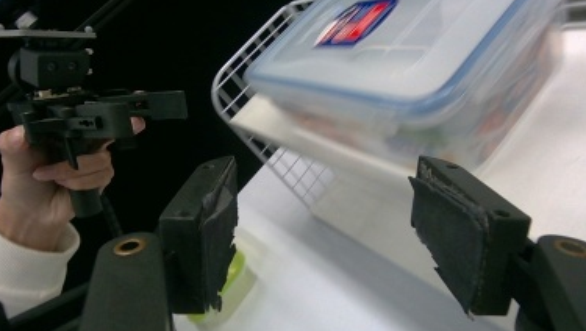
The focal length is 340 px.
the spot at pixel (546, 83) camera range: 193 millimeters
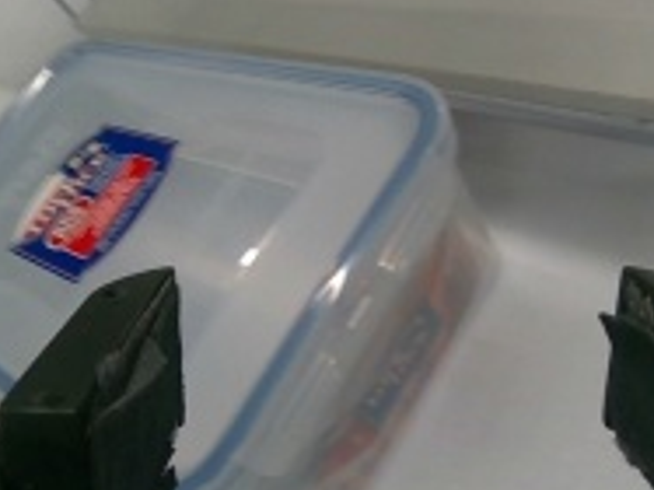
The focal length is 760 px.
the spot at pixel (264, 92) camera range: 222 millimeters
